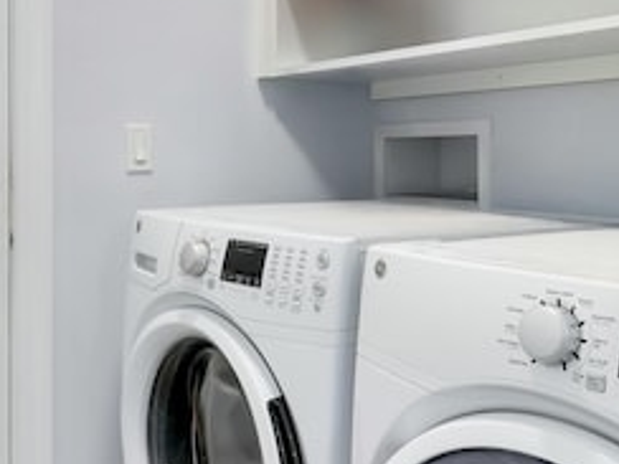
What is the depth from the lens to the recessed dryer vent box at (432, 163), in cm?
213.5
